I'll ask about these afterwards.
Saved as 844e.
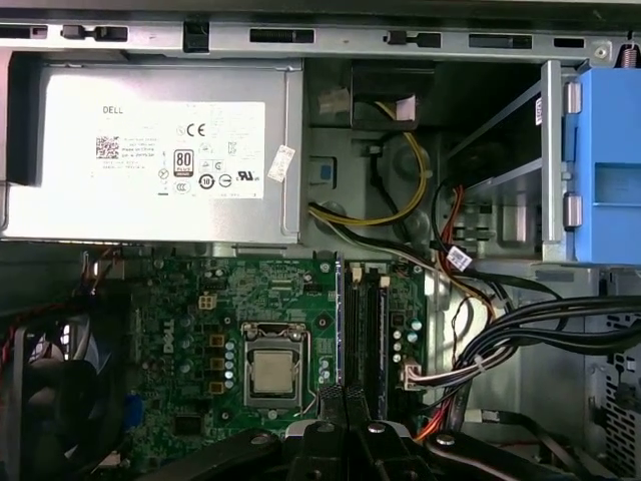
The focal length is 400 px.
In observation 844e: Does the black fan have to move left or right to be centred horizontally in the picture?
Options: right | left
right
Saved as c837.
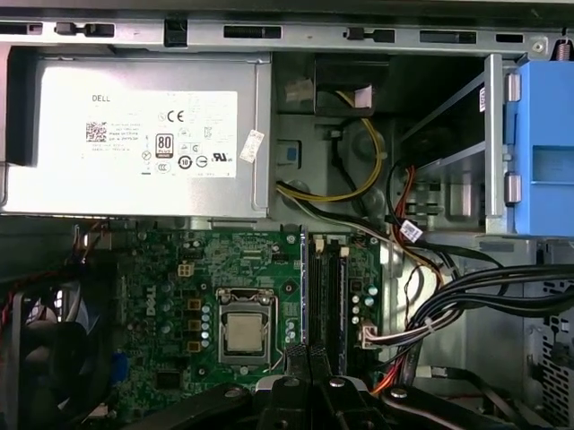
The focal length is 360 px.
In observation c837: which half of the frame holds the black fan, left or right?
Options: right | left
left
